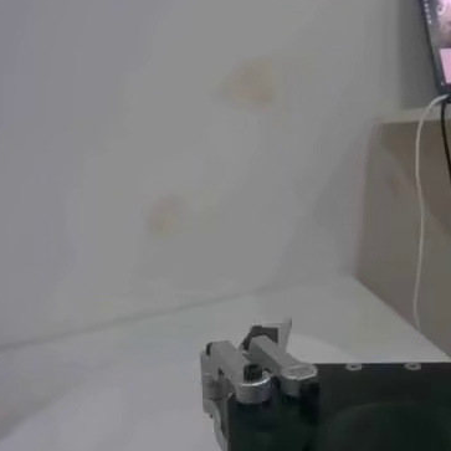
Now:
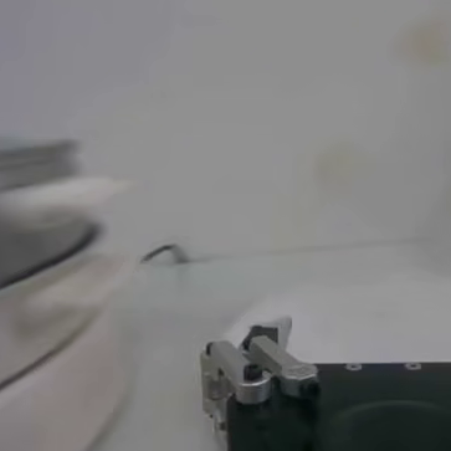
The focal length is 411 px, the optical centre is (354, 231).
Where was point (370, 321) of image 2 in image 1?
[193, 402]
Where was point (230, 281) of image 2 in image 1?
[34, 372]
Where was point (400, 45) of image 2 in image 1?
[226, 88]
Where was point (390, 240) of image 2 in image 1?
[242, 292]
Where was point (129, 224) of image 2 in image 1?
out of view
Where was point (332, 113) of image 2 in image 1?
[156, 163]
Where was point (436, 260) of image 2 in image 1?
[287, 311]
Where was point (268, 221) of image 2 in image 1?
[92, 290]
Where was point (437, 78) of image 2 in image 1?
[271, 121]
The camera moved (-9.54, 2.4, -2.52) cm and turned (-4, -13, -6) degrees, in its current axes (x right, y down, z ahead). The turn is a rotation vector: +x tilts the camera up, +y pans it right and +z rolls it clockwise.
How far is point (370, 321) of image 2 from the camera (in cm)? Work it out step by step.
Same point in image 1: (193, 402)
Lens distortion: small
With the camera's turn undone = (193, 402) rotated by (4, 13, 6) degrees = (282, 348)
Parallax in x = 282 - 370 = -88 px
Pixels from centre = 282 - 354 = -72 px
Depth = (focal length × move right - pixels from centre × move ahead) / parallax = (411 × (-9.54) - (-72) × (-2.52)) / (-88) = (-3920.94 - 181.44) / (-88) = -4102.38 / (-88) = 46.6 cm
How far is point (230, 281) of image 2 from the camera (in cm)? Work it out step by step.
Same point in image 1: (34, 372)
Lens distortion: too large to triangulate
Depth ≈ 59.0 cm
